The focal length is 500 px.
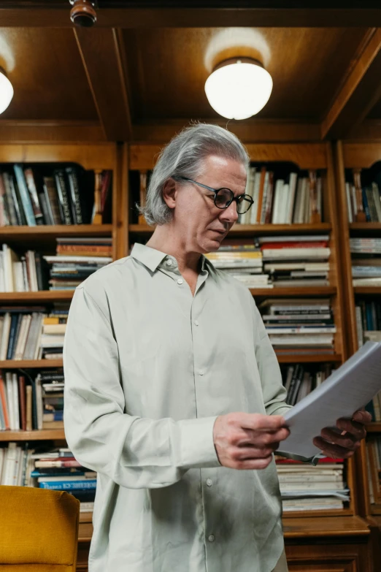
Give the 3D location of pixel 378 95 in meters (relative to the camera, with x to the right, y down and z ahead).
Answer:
(0.75, -0.76, 1.97)

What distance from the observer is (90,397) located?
904 millimetres

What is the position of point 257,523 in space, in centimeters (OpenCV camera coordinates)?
(14, 48, 101)

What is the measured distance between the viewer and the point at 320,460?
208 centimetres

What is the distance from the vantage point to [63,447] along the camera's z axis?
7.32 feet

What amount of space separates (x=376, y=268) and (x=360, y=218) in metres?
0.24

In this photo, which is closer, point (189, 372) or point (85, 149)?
point (189, 372)

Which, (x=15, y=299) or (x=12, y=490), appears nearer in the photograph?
(x=12, y=490)

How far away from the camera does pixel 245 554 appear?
0.97m

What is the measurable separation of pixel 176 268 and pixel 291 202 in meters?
1.31

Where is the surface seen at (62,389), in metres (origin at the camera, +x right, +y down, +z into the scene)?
(-0.55, 0.44, 2.14)

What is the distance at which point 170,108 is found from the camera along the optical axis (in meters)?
2.30

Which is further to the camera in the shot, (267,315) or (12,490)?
(267,315)

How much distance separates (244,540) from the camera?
38.6 inches

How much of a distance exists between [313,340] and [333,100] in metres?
1.07

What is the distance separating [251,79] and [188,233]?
100cm

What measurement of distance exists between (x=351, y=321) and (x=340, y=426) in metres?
1.31

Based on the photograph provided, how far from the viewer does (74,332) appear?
0.98 m

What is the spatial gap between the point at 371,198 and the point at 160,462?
76.5 inches

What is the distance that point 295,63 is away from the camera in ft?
6.46

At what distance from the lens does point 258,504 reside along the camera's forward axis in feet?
3.33
